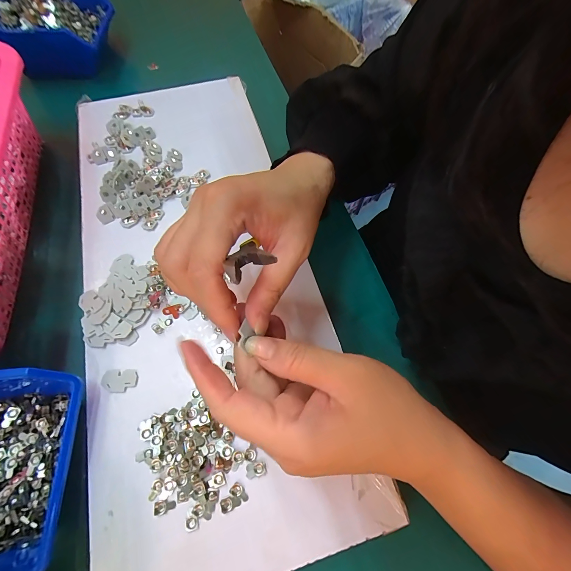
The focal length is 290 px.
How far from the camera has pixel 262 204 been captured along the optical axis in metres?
0.165

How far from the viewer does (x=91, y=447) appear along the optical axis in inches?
8.40

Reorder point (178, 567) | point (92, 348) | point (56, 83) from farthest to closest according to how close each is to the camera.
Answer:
point (56, 83)
point (92, 348)
point (178, 567)

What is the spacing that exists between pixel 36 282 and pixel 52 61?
1.033ft

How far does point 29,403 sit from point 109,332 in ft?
0.243

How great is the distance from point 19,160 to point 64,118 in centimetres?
24.9

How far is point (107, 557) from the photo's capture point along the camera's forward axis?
0.613 ft

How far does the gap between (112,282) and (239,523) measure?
0.216 metres

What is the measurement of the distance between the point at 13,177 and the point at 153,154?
129 mm

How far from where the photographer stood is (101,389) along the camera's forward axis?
0.227 meters

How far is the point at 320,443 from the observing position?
0.133 metres

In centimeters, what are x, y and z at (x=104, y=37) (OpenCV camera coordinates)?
(-25.3, -34.6, 40.4)

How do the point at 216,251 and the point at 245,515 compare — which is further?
the point at 245,515

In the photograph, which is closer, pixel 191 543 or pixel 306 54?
pixel 191 543

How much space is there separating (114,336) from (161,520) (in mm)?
138

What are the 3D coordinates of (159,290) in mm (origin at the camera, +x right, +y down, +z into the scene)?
(-110, 4, 255)

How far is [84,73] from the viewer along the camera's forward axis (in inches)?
16.03

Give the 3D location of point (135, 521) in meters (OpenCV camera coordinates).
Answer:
(-0.101, 0.159, 0.195)

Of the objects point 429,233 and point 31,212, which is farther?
point 31,212

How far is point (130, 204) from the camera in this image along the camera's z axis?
0.946 ft

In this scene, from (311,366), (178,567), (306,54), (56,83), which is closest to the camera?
(311,366)

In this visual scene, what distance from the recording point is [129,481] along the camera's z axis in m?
0.205

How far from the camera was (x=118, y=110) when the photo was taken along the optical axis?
0.348m
